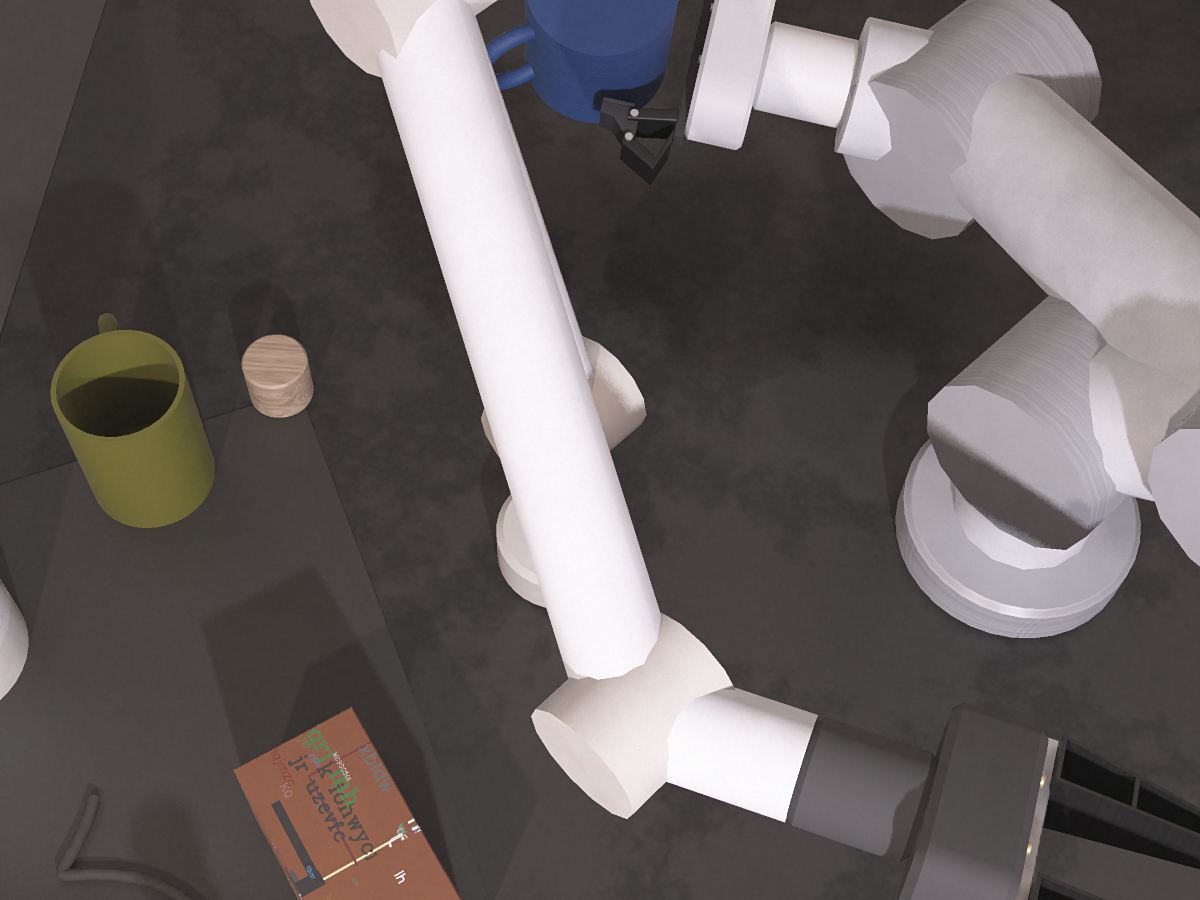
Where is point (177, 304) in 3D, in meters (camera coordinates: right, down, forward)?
(-0.269, -0.093, 1.096)

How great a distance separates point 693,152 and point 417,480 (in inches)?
12.23

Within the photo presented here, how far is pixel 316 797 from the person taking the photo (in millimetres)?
854

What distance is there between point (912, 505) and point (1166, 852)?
34.6 centimetres

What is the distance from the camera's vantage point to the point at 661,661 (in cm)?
67.9

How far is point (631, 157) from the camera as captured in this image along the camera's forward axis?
3.259ft

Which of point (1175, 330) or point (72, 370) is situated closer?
point (1175, 330)

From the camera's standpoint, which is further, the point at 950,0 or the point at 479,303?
the point at 950,0

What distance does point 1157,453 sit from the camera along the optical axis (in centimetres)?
77.8

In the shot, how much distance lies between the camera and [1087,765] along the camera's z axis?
2.268 ft

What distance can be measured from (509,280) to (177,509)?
0.401 meters

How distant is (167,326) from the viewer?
1.087 metres

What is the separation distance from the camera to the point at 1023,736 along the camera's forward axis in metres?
0.675

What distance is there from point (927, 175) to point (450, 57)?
15.28 inches

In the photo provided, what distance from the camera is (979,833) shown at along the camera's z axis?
63.8 centimetres

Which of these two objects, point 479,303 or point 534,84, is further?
point 534,84

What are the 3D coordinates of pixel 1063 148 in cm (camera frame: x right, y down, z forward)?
(24.4, -15.9, 90.7)
